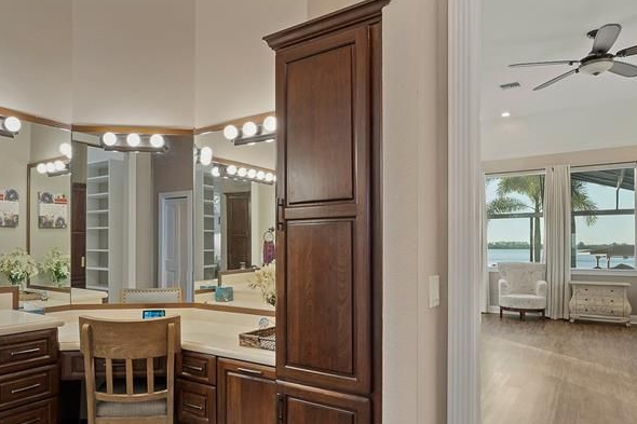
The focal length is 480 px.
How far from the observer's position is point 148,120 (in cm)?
336

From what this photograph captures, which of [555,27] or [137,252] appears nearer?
[137,252]

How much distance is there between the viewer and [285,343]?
211cm

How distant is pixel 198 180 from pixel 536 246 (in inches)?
297

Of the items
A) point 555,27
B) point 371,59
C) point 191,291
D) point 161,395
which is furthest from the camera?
point 555,27

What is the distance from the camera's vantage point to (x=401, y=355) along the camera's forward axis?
1807 mm

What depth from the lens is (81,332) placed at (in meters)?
2.35

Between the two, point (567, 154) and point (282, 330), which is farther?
point (567, 154)

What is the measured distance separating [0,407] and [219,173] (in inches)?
74.5

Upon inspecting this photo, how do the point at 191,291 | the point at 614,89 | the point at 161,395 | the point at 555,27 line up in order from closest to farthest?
the point at 161,395
the point at 191,291
the point at 555,27
the point at 614,89

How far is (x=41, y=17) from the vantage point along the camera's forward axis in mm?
3054

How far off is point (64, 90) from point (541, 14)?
4334 mm

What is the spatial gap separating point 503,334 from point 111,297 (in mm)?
5836

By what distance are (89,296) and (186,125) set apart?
1.39m

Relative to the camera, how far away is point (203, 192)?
331 cm

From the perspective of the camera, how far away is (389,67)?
192cm

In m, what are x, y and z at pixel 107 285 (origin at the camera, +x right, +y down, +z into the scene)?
(-1.49, 0.52, 3.20)

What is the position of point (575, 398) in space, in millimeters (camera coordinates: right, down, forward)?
(2138, 1592, 4325)

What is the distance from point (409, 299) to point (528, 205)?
8.24m

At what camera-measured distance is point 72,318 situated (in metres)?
3.08

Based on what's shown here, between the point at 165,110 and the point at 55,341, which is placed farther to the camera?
the point at 165,110

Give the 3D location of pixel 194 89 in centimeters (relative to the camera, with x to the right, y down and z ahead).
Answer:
(-90, -88, 342)

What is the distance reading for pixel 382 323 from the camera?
6.16 feet
